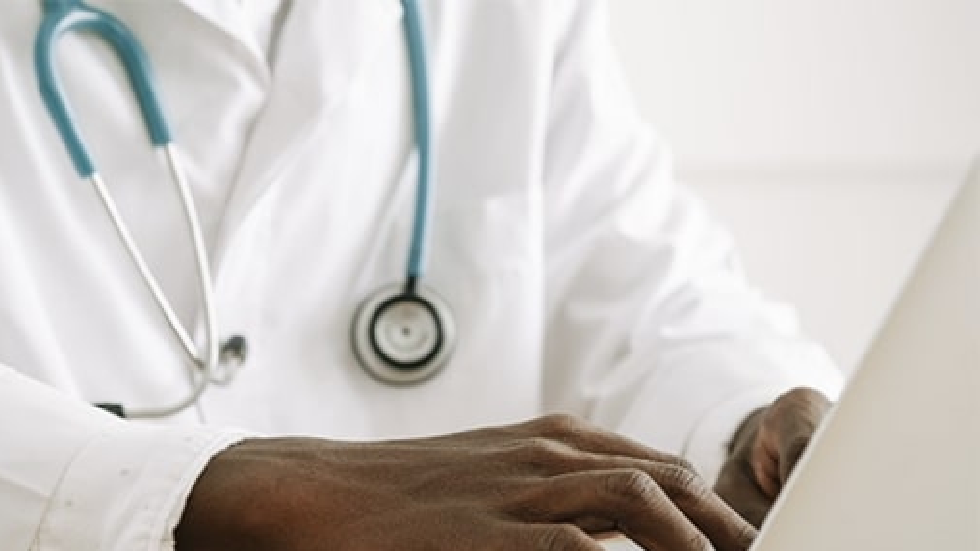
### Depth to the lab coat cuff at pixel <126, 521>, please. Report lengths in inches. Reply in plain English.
Along the camera's viewing axis, the lab coat cuff at pixel <126, 521> is 35.8in out.

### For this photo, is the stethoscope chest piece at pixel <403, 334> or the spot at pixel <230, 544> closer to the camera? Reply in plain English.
Between the stethoscope chest piece at pixel <403, 334> and the spot at pixel <230, 544>, the one closer to the camera is the spot at pixel <230, 544>.

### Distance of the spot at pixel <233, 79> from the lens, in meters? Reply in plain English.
Looking through the camera, the spot at pixel <233, 79> is about 1.251m away.

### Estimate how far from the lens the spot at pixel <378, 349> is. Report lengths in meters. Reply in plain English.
Relative to the camera, the spot at pixel <378, 349> sits at a depth of 1.293m.

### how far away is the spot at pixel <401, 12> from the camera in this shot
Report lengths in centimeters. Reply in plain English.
The depth of the spot at pixel <401, 12> is 131.9cm.

